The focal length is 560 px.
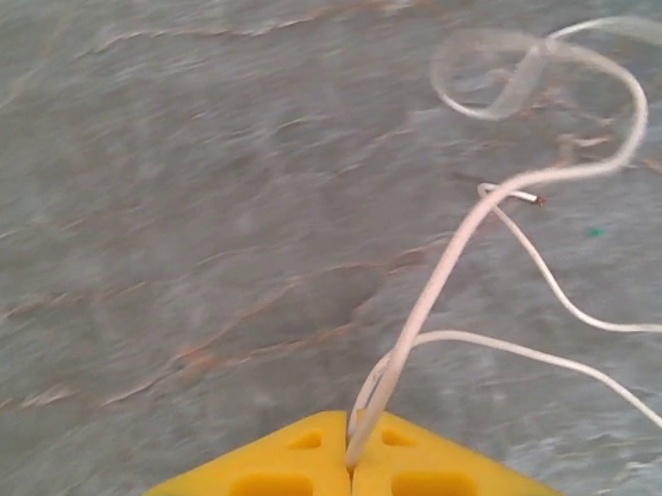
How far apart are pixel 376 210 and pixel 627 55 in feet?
0.293

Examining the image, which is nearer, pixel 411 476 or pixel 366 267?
pixel 411 476

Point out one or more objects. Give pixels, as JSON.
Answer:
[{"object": "white cable", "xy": [457, 255]}]

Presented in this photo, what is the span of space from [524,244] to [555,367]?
0.035 meters

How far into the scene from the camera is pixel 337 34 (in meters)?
0.167

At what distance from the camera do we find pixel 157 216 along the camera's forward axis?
16.1cm

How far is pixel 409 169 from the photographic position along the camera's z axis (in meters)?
0.160

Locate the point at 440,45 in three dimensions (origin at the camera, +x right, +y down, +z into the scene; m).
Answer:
(0.033, -0.061, 0.165)

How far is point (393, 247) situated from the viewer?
15.7cm

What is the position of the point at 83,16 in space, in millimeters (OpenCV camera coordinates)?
(-77, -72, 171)

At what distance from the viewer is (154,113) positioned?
166 mm

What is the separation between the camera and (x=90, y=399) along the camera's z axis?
15.5 cm

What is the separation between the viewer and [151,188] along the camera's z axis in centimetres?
16.3

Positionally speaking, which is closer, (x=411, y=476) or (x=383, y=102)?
(x=411, y=476)

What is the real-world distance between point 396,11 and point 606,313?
0.353 feet

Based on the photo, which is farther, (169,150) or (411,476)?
(169,150)

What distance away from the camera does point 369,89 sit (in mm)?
164
